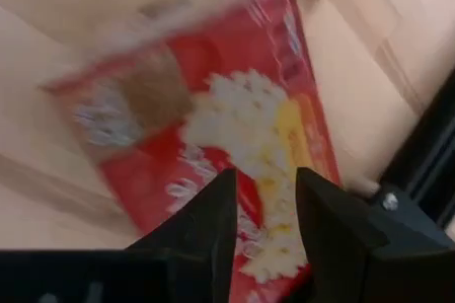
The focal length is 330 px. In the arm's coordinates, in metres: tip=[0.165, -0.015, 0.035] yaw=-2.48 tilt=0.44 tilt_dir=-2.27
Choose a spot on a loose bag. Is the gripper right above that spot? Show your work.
Loose bag: at (221, 106)
Where the gripper would land: (233, 150)
Error right in the picture ≈ -0.004 m
Error up in the picture ≈ 0.019 m
Picture right, in the arm's axes = (cos(yaw), sin(yaw)) = (cos(-2.48), sin(-2.48)) = (-0.789, -0.614)
Picture up, in the arm's axes = (-sin(yaw), cos(yaw)) = (0.614, -0.789)
Move = error right · picture right + error up · picture up = -0.004 · (-0.789, -0.614) + 0.019 · (0.614, -0.789) = (0.015, -0.013) m
Target = tip + move = (0.165, -0.015) + (0.015, -0.013) = (0.180, -0.028) m
Distance to move = √(0.015² + (-0.013)²) = 0.01985 m
Lined up (within 0.02 m)? 0.01985 < 0.02, so yes
